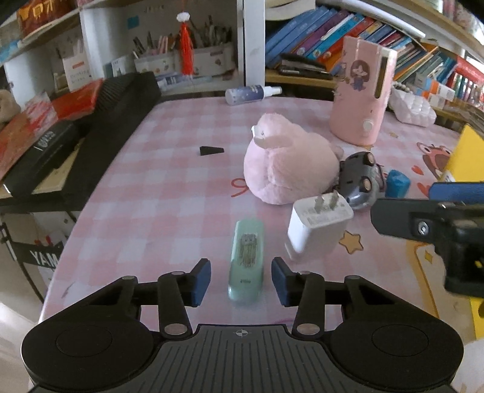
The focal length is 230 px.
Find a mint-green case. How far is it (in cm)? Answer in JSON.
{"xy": [246, 261], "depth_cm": 16.5}
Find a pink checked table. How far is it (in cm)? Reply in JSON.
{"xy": [169, 193], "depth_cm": 24.2}
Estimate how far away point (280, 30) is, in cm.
39.8
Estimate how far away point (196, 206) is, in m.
0.228
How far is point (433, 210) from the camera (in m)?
0.065
